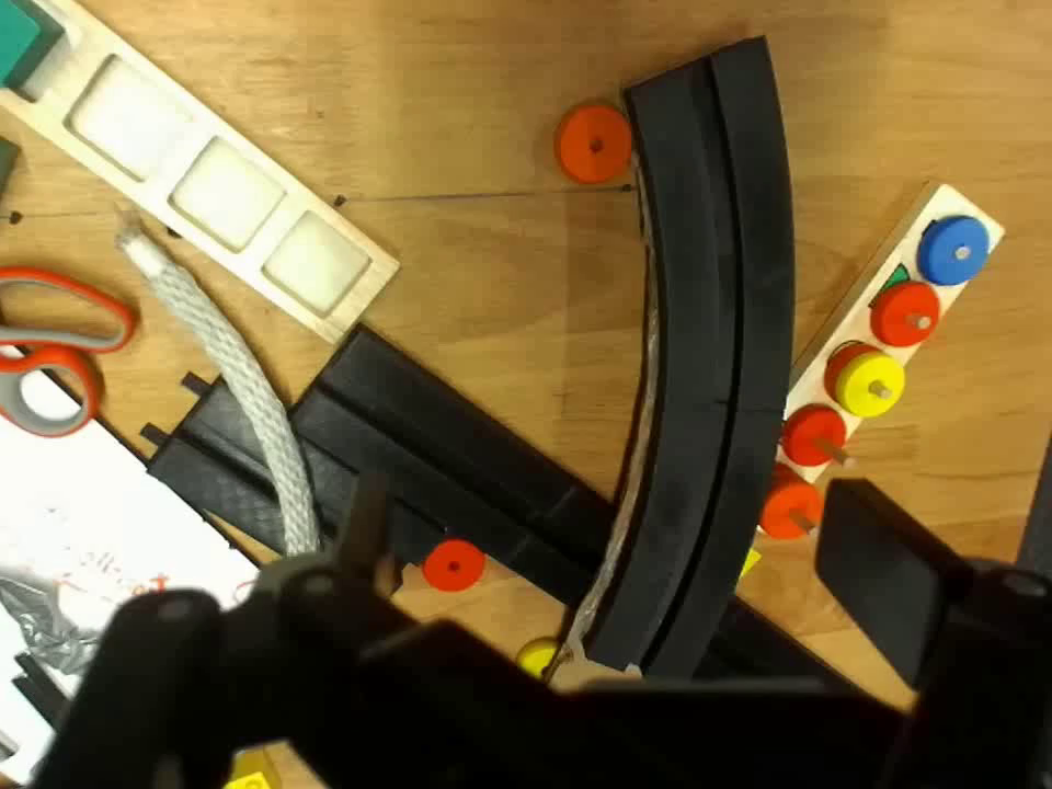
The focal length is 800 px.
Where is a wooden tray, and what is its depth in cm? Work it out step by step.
Position in the image: (159, 181)
Opposite edges: (121, 190), (190, 94)
Span in pixels = √((190 − 121)² + (190 − 94)²) = 118 px
Physical span ≈ 5.4 cm
Distance = focal length × physical span ÷ span in pixels = 800 × 5.4 ÷ 118 = 36.6 cm
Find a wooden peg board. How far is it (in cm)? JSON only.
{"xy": [815, 384], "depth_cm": 46.0}
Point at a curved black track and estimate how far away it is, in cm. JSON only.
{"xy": [709, 362], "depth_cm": 40.3}
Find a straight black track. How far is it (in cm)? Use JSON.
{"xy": [457, 438], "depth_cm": 43.6}
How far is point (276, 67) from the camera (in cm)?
36.4
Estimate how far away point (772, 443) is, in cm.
40.2
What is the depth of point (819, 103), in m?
0.411
